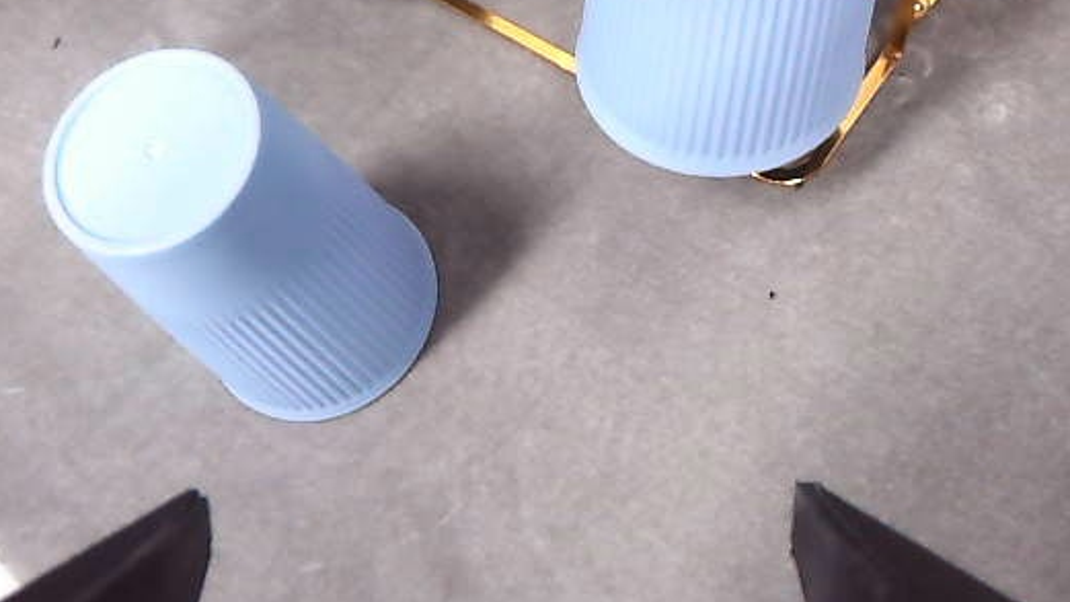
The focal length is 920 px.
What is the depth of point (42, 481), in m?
0.315
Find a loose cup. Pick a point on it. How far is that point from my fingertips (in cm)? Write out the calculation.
Where the fingertips would meet: pixel (508, 517), depth ≈ 12.3 cm
Loose cup: pixel (228, 227), depth ≈ 21.6 cm
Forward = object depth − fingertip depth = 21.6 − 12.3 = 9.3 cm
Right of the fingertips ≈ -6.4 cm
Down from the fingertips ≈ -4.6 cm
Total distance = √(forward² + right² + down²) = √(9.3² + (-6.4)² + (-4.6)²) = 12.2 cm
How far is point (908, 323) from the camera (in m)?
0.277
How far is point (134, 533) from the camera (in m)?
0.107
